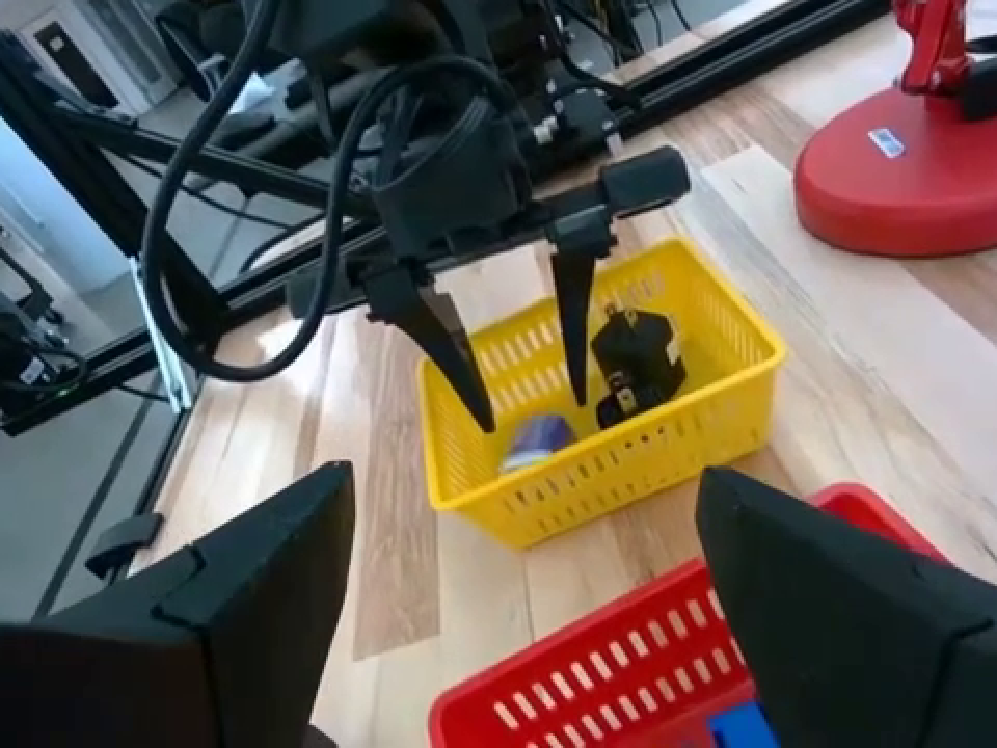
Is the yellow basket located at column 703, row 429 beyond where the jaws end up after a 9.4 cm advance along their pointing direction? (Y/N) Y
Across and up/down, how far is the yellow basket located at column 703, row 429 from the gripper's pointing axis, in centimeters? 8.7 cm right / 6.1 cm down
